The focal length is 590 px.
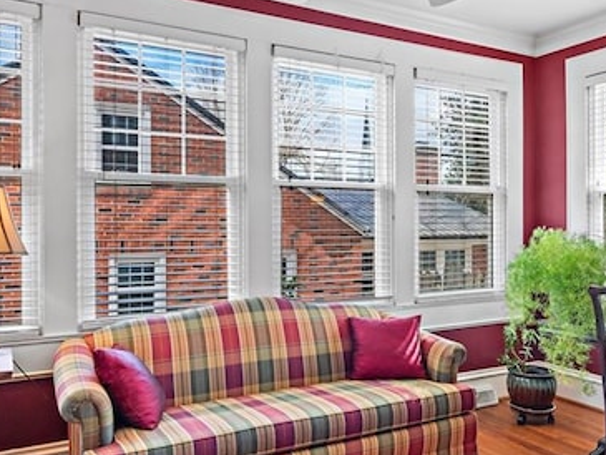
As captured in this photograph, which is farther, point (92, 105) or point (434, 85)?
point (434, 85)

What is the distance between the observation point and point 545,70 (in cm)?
488

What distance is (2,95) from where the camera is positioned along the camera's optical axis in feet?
9.85

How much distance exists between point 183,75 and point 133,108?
36cm

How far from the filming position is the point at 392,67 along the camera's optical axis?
421cm

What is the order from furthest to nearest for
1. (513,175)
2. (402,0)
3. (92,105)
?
1. (513,175)
2. (402,0)
3. (92,105)

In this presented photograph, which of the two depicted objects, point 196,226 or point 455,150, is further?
point 455,150

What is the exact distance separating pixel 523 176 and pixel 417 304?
1519mm

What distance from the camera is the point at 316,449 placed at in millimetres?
2687

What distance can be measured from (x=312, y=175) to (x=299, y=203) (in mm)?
211

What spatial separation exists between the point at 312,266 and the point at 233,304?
73 cm

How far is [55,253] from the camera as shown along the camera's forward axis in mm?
3063

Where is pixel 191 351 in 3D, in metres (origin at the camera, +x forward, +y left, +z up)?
(3.06, 0.58, -0.65)

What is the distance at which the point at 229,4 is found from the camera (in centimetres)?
359

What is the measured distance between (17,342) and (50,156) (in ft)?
3.18

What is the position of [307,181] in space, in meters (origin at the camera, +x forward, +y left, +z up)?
(3.86, -0.03, 0.30)

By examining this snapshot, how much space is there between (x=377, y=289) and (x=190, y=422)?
6.31 ft

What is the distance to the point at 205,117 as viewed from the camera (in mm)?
3526

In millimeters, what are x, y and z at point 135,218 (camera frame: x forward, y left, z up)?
(3308, 944, 50)

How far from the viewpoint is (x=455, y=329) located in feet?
14.6

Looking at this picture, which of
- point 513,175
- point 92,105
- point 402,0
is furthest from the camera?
point 513,175

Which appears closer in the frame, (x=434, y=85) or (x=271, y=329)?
(x=271, y=329)

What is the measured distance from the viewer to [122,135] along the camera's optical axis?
3280mm
